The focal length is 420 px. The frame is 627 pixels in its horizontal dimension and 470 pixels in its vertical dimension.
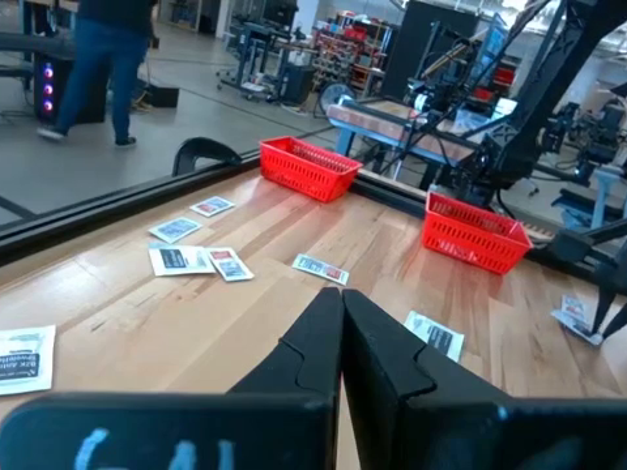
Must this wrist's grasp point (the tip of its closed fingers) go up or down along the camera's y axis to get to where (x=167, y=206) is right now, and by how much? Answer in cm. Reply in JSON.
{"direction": "up", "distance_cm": 5.4}

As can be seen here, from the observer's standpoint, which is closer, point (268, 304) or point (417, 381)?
point (417, 381)

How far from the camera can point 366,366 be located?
7.7 cm

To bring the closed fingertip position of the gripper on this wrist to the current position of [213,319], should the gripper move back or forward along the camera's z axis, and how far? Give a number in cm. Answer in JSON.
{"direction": "forward", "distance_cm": 23.8}

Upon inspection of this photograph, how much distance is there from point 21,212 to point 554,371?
2019mm

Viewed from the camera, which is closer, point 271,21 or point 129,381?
point 129,381

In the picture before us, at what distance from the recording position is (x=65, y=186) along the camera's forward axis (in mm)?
2064

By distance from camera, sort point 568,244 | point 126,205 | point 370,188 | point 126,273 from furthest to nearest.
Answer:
point 370,188 > point 568,244 > point 126,205 > point 126,273

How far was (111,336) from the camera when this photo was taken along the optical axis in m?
0.300

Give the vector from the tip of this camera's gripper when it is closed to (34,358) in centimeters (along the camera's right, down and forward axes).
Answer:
(-18.7, 5.9, 15.5)

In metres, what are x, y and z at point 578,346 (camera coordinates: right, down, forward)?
(0.292, 0.123, 0.465)

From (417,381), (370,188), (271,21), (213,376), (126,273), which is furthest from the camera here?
(271,21)

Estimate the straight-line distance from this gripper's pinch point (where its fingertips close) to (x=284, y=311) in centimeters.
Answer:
28.1

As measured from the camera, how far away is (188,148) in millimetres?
648

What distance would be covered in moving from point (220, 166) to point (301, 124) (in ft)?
10.431

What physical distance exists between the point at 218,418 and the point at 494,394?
0.042 meters

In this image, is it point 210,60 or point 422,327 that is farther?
point 210,60

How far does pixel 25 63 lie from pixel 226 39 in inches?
76.58

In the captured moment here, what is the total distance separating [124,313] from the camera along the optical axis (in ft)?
1.064

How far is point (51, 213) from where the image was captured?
1.330ft

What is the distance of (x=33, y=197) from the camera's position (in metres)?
1.887

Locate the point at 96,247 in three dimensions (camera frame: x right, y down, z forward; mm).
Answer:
(-205, 12, 393)

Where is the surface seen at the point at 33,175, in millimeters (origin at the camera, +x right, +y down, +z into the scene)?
(-1400, -297, 2079)

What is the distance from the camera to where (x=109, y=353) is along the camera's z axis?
0.938 ft

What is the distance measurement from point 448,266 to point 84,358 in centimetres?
44.4

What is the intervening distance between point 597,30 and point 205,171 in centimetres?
55.2

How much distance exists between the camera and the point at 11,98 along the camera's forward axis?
3.047 metres
